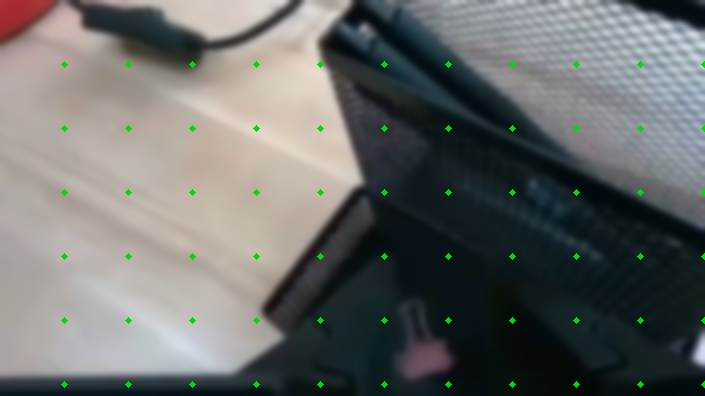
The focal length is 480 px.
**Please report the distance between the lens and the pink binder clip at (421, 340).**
166 mm.

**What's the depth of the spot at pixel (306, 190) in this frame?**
213 mm.

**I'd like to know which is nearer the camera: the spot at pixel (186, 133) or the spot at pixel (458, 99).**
The spot at pixel (458, 99).

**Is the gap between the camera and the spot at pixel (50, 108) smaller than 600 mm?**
Yes.

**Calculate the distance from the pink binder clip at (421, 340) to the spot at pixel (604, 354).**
111 mm.

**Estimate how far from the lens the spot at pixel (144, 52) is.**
275 mm.

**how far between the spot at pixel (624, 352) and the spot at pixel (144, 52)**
282 mm.

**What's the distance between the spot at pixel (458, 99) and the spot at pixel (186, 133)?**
161 mm.

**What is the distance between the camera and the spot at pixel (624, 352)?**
59 mm.

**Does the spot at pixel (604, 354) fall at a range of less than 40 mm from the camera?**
No.

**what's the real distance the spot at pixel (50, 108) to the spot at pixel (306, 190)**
153 mm.

